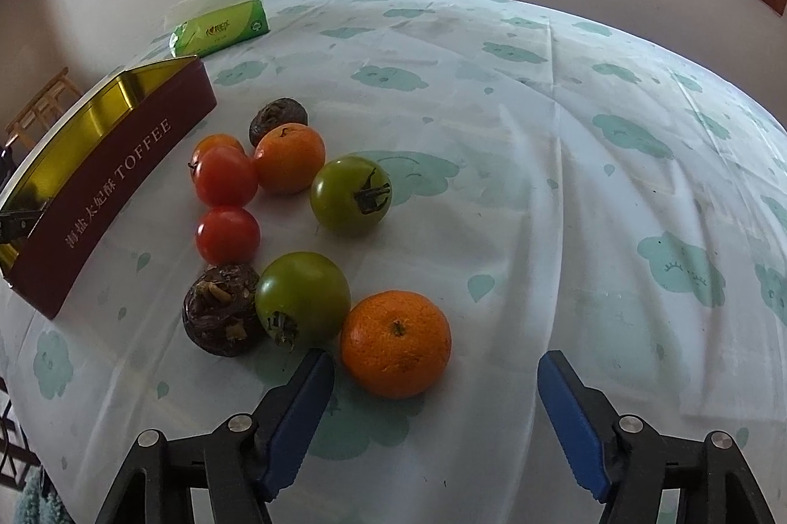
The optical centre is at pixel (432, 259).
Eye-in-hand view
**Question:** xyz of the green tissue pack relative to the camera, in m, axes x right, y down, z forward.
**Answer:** -0.266, -0.311, 0.289

